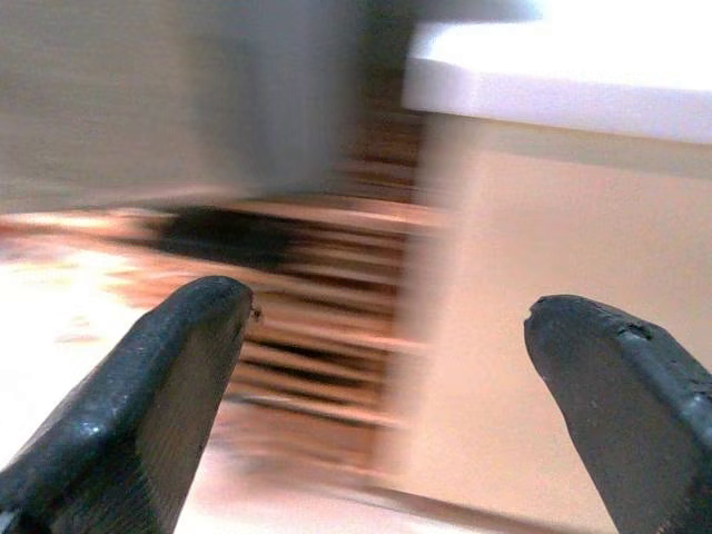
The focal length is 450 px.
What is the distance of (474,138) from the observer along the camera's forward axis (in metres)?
0.355

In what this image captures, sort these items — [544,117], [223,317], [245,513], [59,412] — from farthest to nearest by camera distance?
[245,513], [544,117], [223,317], [59,412]

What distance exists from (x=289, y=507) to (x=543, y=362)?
904 millimetres

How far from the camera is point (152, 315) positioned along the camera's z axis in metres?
0.075

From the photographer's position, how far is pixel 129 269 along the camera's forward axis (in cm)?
83.8

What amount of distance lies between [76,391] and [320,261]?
0.727 meters

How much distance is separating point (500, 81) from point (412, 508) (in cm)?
82.3

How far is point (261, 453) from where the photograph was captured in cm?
94.0

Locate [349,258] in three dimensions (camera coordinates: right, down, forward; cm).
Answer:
(-0.9, -0.4, 76.2)

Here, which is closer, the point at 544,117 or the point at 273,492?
the point at 544,117

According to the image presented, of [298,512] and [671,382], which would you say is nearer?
[671,382]

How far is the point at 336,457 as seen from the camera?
0.892m

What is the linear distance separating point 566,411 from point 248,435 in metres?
0.935

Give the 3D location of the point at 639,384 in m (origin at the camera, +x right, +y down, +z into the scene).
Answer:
(0.043, 0.019, 0.068)

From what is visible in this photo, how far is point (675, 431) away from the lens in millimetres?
62

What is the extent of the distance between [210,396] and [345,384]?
754 mm

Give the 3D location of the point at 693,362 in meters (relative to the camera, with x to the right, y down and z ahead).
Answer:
(0.051, 0.015, 0.067)

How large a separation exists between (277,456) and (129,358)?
96.8 centimetres

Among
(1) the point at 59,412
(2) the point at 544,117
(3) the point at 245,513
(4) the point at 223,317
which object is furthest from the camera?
(3) the point at 245,513

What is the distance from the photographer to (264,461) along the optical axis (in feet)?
3.070

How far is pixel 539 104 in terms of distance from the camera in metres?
0.321

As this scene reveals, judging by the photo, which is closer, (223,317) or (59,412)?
(59,412)

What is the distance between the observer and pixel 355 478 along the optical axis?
0.899 meters
